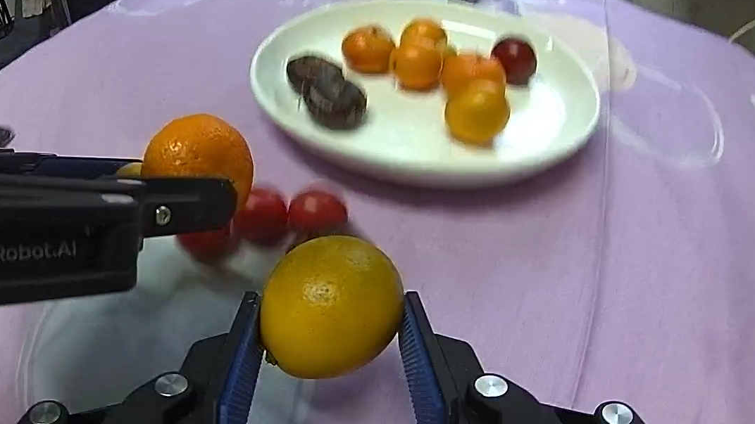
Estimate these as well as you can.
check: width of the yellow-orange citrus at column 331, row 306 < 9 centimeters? yes
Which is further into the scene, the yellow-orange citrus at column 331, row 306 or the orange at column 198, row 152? the orange
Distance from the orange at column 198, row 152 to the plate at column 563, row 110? roughly 25.7 centimeters
